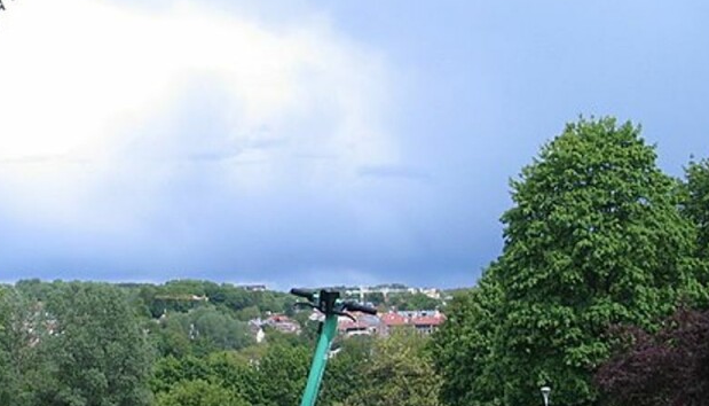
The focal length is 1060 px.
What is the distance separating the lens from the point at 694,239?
41.1m

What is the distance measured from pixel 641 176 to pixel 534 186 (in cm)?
398

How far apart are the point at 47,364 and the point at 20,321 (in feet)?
15.0

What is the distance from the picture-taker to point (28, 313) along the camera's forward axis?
6030cm

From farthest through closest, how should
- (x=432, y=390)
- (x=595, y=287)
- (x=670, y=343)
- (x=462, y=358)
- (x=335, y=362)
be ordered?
(x=335, y=362)
(x=432, y=390)
(x=462, y=358)
(x=595, y=287)
(x=670, y=343)

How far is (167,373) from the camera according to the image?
77.3 metres

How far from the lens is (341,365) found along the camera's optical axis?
71.1 metres

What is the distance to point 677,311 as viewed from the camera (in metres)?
24.1

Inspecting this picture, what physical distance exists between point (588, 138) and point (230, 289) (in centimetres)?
3549

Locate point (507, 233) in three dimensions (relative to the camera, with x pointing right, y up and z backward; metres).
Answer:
(6.04, -1.20, -42.03)

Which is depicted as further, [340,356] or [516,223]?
[340,356]

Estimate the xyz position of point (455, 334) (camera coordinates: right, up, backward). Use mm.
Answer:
(4955, -6469, -52319)

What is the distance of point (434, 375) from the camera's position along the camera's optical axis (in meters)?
57.0

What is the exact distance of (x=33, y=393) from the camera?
183 ft

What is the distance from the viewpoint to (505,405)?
136 ft

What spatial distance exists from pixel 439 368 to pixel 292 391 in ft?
69.2

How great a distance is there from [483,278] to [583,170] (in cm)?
830

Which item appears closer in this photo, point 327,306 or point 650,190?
point 327,306

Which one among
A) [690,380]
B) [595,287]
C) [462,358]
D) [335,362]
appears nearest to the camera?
[690,380]

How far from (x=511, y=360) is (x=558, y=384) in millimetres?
2423

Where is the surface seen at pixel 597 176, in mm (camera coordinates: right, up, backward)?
(9104, 1007, -40214)

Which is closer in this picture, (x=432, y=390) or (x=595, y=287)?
(x=595, y=287)

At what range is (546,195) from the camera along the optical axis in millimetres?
40549
